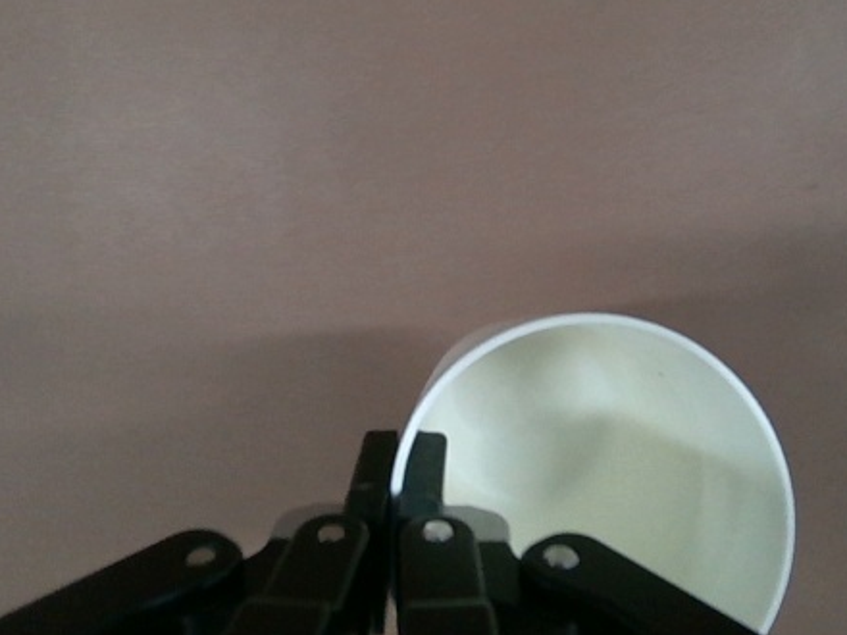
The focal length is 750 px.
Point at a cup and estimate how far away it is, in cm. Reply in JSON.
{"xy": [599, 426], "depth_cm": 21.5}
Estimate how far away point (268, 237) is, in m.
0.289
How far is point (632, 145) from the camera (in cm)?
28.5
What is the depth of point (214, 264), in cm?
29.0
